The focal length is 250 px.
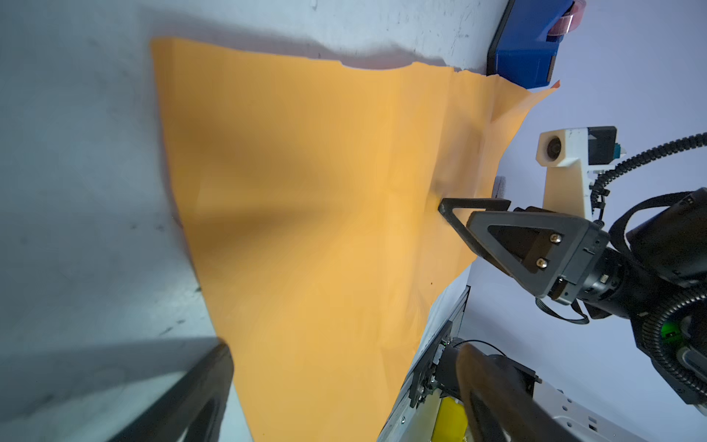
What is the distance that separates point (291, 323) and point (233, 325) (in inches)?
1.23

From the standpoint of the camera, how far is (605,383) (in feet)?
1.84

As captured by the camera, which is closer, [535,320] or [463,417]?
[535,320]

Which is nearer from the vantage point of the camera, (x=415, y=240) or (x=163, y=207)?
(x=163, y=207)

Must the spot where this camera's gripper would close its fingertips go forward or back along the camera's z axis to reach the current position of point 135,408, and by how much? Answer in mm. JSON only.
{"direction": "back", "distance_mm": 19}

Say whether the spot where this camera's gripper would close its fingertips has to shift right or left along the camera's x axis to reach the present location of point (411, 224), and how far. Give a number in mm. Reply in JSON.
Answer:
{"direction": "right", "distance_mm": 55}

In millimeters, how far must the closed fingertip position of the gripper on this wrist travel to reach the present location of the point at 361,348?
98

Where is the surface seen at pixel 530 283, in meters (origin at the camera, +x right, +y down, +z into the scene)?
(0.150, 0.050, 0.204)

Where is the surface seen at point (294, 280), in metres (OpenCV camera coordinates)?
(-0.025, 0.027, 0.116)

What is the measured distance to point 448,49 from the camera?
194 mm

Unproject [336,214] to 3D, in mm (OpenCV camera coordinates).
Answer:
(-6, -2, 125)

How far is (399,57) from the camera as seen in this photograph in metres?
0.14

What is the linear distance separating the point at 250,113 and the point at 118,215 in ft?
0.14

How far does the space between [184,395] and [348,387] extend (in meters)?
0.14

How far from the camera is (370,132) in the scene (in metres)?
0.13

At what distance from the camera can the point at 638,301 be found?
0.765ft

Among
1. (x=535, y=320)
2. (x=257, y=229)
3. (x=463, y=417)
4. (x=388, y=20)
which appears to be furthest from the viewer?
(x=463, y=417)

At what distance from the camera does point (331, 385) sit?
15.9 cm

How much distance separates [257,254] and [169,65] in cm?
6.0

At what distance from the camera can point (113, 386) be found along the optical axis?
0.227 ft

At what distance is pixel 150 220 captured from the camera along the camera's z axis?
67 mm

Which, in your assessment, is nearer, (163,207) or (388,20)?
(163,207)

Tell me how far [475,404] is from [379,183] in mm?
103

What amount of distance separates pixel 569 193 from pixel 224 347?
29.0 centimetres

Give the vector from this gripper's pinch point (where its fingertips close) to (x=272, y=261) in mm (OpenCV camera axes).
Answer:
(-30, -34, 9)

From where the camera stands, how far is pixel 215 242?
0.270ft

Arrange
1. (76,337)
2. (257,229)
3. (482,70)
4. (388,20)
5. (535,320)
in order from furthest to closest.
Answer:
1. (535,320)
2. (482,70)
3. (388,20)
4. (257,229)
5. (76,337)
